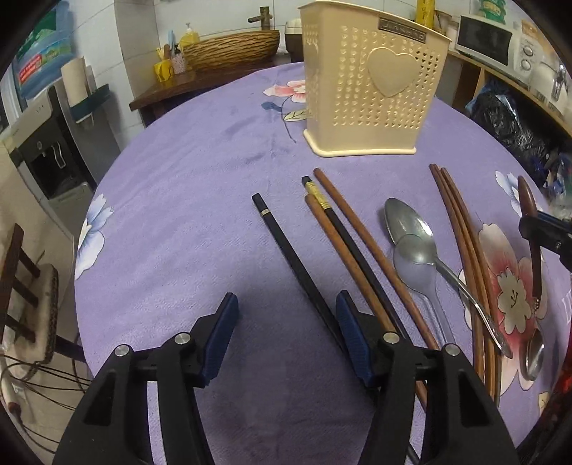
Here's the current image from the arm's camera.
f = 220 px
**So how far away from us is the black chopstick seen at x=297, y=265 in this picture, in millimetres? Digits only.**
137

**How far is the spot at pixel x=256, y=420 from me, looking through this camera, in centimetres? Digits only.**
8.5

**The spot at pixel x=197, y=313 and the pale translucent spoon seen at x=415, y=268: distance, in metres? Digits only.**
0.141

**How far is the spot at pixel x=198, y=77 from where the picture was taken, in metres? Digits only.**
0.562

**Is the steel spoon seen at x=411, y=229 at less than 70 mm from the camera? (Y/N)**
N

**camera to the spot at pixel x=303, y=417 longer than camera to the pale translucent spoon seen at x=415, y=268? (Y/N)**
N

